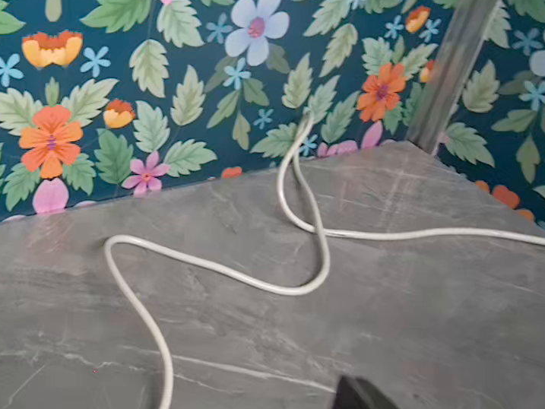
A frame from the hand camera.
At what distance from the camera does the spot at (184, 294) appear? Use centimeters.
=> about 50.8 centimeters
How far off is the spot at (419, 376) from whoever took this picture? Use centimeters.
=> about 52.5 centimeters
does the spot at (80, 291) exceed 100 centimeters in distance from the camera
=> no
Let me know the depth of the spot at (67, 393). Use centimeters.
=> about 39.3 centimeters
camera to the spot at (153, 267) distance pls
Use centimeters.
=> about 52.2 centimeters
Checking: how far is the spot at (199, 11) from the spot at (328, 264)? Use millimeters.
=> about 288 millimeters
